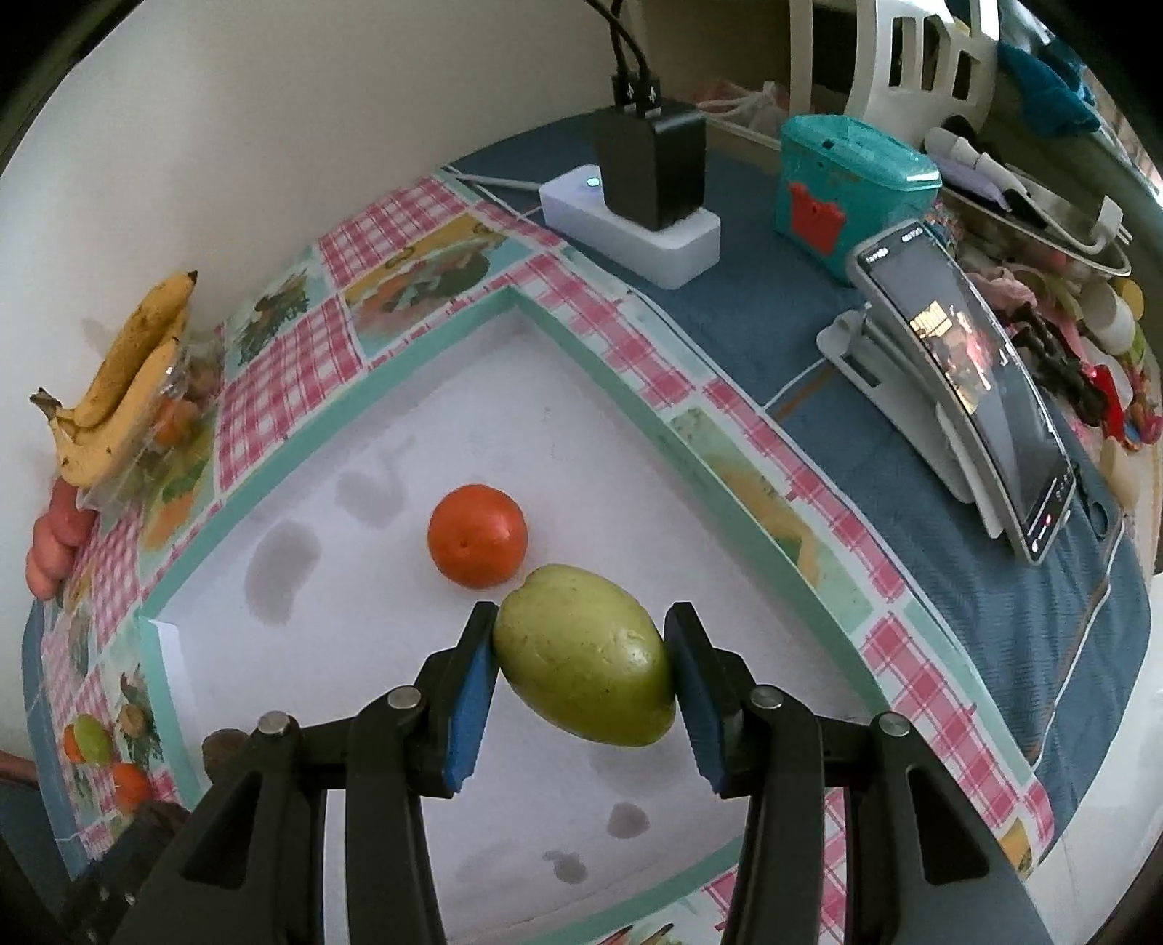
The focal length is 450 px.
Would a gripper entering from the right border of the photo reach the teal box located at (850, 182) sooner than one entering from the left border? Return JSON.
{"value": "yes"}

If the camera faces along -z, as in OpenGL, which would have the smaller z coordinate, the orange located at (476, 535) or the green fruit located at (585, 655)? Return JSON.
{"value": "the orange"}

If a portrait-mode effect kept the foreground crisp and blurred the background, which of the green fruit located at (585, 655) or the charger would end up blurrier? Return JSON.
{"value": "the charger"}

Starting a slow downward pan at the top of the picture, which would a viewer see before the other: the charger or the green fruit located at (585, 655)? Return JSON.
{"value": "the charger"}

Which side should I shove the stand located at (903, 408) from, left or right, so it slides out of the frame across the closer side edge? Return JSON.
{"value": "left"}

